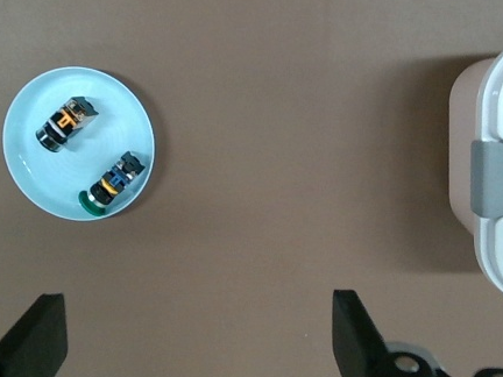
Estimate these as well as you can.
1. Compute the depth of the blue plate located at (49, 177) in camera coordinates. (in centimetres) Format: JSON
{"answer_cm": 55.8}
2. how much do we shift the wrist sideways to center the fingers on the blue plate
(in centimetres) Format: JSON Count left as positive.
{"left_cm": 21.5}
